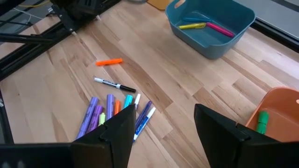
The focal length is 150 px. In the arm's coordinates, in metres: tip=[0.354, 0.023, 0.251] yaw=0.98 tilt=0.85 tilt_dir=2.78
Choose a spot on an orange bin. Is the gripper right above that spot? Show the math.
Orange bin: at (280, 116)
Going straight down, the gripper lands at: (186, 143)
Gap right in the picture ≈ 0.205 m
Gap up in the picture ≈ 0.052 m
Picture right, in the arm's axes = (cos(yaw), sin(yaw)) = (cos(0.98), sin(0.98)) = (0.557, 0.830)
Picture up, in the arm's axes = (-sin(yaw), cos(yaw)) = (-0.830, 0.557)
Move = gap right × picture right + gap up × picture up = 0.205 × (0.557, 0.830) + 0.052 × (-0.830, 0.557) = (0.071, 0.199) m
Target = tip + move = (0.354, 0.023) + (0.071, 0.199) = (0.425, 0.222) m
Length of the move = √(0.071² + 0.199²) = 0.211 m
Lined up (within 0.02 m)? 0.211 ≥ 0.02, so no
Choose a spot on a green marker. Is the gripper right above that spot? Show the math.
Green marker: at (262, 120)
Going straight down, the gripper lands at: (186, 143)
Gap right in the picture ≈ 0.162 m
Gap up in the picture ≈ 0.042 m
Picture right, in the arm's axes = (cos(yaw), sin(yaw)) = (cos(0.98), sin(0.98)) = (0.557, 0.830)
Picture up, in the arm's axes = (-sin(yaw), cos(yaw)) = (-0.830, 0.557)
Move = gap right × picture right + gap up × picture up = 0.162 × (0.557, 0.830) + 0.042 × (-0.830, 0.557) = (0.055, 0.158) m
Target = tip + move = (0.354, 0.023) + (0.055, 0.158) = (0.409, 0.181) m
Length of the move = √(0.055² + 0.158²) = 0.167 m
Lined up (within 0.02 m)? 0.167 ≥ 0.02, so no
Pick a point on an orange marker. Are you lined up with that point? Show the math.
Orange marker: at (108, 61)
Going straight down, the gripper lands at: (186, 143)
Gap right in the picture ≈ -0.211 m
Gap up in the picture ≈ 0.238 m
Picture right, in the arm's axes = (cos(yaw), sin(yaw)) = (cos(0.98), sin(0.98)) = (0.557, 0.830)
Picture up, in the arm's axes = (-sin(yaw), cos(yaw)) = (-0.830, 0.557)
Move = gap right × picture right + gap up × picture up = -0.211 × (0.557, 0.830) + 0.238 × (-0.830, 0.557) = (-0.315, -0.043) m
Target = tip + move = (0.354, 0.023) + (-0.315, -0.043) = (0.039, -0.020) m
Length of the move = √((-0.315)² + (-0.043)²) = 0.318 m
Lined up (within 0.02 m)? 0.318 ≥ 0.02, so no
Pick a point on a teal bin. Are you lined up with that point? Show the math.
Teal bin: at (212, 25)
Going straight down, the gripper lands at: (186, 143)
Gap right in the picture ≈ 0.109 m
Gap up in the picture ≈ 0.328 m
Picture right, in the arm's axes = (cos(yaw), sin(yaw)) = (cos(0.98), sin(0.98)) = (0.557, 0.830)
Picture up, in the arm's axes = (-sin(yaw), cos(yaw)) = (-0.830, 0.557)
Move = gap right × picture right + gap up × picture up = 0.109 × (0.557, 0.830) + 0.328 × (-0.830, 0.557) = (-0.212, 0.273) m
Target = tip + move = (0.354, 0.023) + (-0.212, 0.273) = (0.142, 0.296) m
Length of the move = √((-0.212)² + 0.273²) = 0.346 m
Lined up (within 0.02 m)? 0.346 ≥ 0.02, so no
